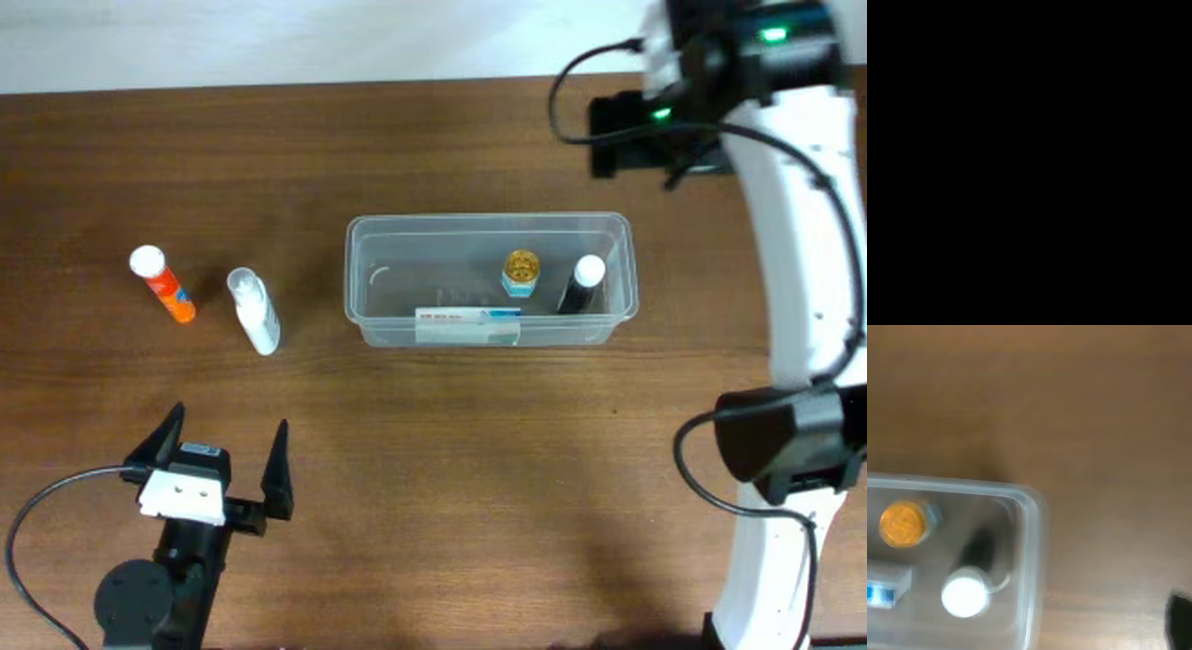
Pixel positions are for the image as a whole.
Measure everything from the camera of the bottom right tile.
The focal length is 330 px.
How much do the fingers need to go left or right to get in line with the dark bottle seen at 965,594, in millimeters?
20 millimeters left
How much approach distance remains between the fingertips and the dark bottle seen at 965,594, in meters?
about 0.109 meters
